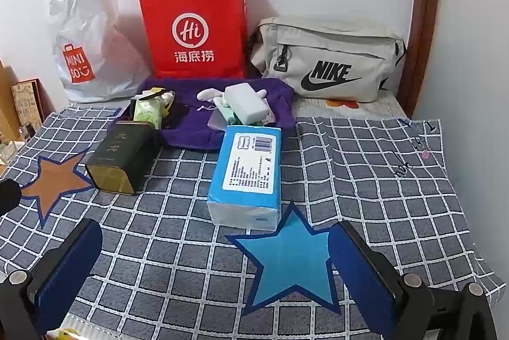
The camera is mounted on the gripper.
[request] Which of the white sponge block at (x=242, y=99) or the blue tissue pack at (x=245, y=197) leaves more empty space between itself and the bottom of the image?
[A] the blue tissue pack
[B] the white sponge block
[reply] [B]
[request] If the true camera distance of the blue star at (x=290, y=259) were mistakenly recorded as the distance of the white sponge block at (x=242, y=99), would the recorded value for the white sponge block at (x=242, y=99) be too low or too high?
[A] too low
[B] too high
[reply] [A]
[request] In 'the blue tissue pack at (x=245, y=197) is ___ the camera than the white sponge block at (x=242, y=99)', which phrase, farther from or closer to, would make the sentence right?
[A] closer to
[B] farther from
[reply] [A]
